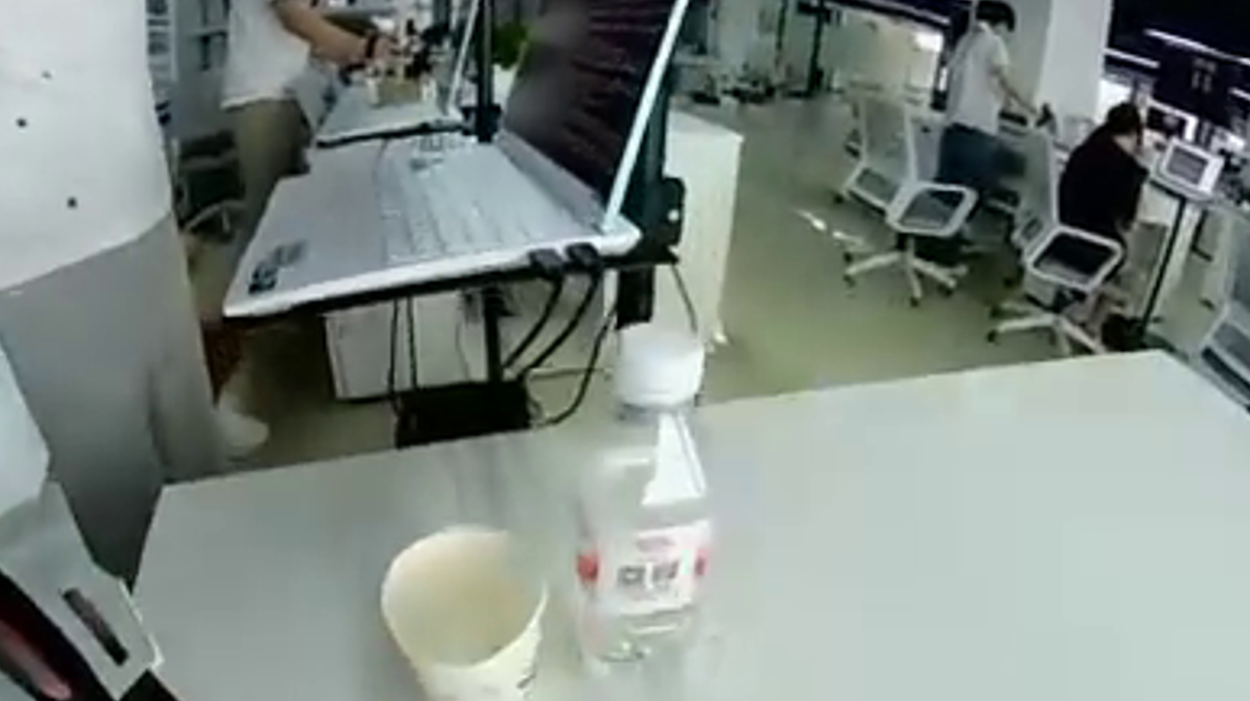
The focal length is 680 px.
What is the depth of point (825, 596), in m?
0.374
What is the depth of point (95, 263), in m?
0.492
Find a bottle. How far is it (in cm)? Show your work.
Position in the image: (644, 512)
Edges: (579, 492), (705, 492)
Apparent size = 705 − 579 = 126 px
Real size ≈ 4.8 cm
Distance = focal length × real size / apparent size = 680 × 4.8 / 126 = 25.9 cm
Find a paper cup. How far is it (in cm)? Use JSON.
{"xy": [463, 608], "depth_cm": 30.5}
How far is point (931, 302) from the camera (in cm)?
290.4
